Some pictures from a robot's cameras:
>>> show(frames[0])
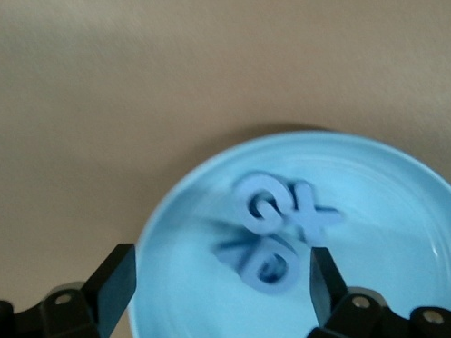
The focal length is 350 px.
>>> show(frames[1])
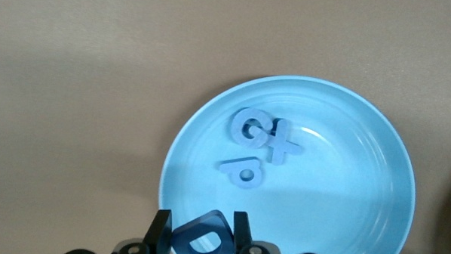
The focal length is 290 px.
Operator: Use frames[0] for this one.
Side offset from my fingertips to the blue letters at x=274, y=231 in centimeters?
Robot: 2.7 centimetres to the right, approximately.
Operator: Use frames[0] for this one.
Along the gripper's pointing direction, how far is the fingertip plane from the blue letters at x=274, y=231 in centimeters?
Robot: 4.2 centimetres or so.
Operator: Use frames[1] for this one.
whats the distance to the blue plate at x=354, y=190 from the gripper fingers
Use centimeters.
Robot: roughly 14.8 centimetres
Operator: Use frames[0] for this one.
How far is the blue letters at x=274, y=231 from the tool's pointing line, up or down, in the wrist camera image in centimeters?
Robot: Moving 0.2 centimetres up aligns it.
